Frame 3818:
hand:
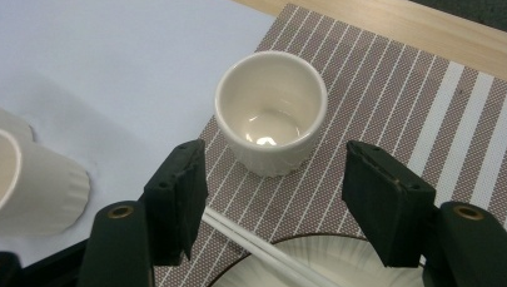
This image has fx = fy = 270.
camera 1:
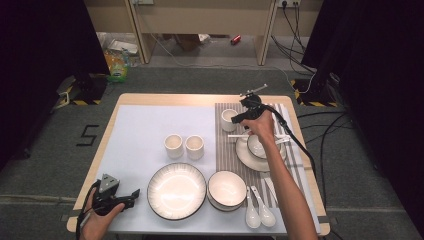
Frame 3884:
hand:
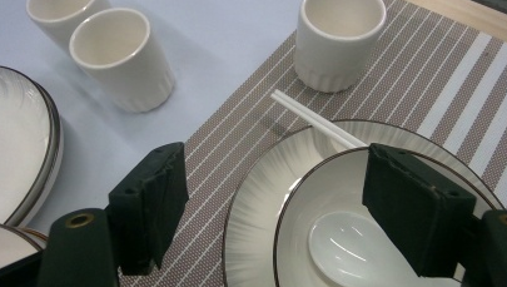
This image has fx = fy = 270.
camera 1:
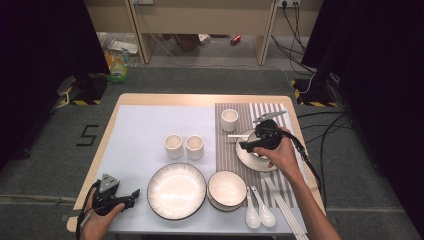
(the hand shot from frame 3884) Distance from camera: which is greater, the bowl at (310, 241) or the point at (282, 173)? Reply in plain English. The point at (282, 173) is further.
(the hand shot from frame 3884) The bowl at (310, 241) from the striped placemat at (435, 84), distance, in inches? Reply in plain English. Just about 7.6 in.
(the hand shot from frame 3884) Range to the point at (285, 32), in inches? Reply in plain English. I'd estimate 11.3 in.
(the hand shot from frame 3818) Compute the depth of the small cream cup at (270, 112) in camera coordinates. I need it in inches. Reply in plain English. Looks like 8.8 in.
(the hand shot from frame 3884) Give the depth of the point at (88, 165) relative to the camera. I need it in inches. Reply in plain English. Around 9.3 in.
